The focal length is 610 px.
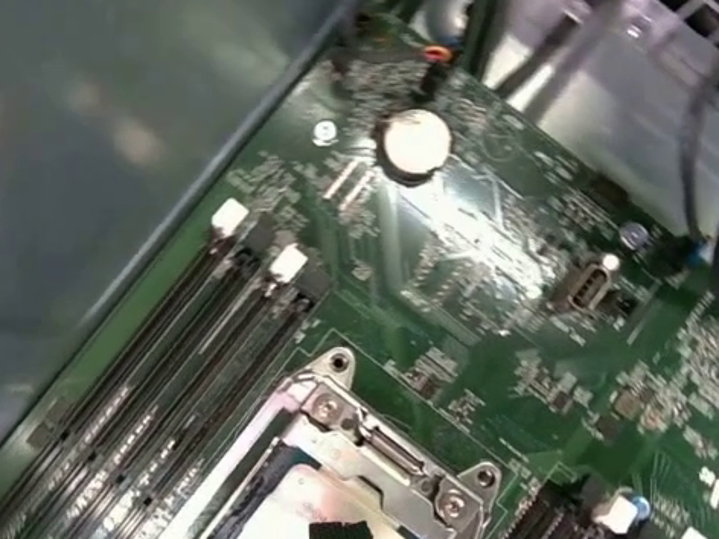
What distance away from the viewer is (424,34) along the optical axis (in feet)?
0.698

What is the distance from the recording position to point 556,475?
0.184 meters

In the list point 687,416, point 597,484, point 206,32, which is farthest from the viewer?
point 687,416

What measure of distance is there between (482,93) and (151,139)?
11.1 centimetres

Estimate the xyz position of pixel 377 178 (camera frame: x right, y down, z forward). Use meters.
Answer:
(0.005, -0.027, 0.188)

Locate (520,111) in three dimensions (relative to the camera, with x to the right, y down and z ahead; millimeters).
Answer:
(50, -49, 197)

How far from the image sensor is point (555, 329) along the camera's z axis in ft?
0.622

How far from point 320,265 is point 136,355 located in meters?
0.060

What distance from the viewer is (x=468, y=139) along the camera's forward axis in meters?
0.193

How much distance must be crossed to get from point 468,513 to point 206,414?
0.268 ft

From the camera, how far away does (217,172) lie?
0.585ft

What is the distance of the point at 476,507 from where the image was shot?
0.175 meters

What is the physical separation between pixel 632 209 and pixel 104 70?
163 mm

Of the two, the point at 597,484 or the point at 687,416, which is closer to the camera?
the point at 597,484

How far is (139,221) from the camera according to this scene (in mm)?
153

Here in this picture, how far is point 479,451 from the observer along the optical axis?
0.182m

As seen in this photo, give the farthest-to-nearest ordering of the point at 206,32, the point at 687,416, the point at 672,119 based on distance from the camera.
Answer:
the point at 672,119 > the point at 687,416 > the point at 206,32

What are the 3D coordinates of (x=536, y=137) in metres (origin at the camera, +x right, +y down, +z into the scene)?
(0.055, -0.041, 0.196)

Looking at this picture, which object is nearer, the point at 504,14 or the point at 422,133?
the point at 422,133

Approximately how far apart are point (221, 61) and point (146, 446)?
108 mm

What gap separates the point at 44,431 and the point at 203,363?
0.165 ft

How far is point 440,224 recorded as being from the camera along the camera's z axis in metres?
0.189

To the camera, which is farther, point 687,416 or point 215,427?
point 687,416
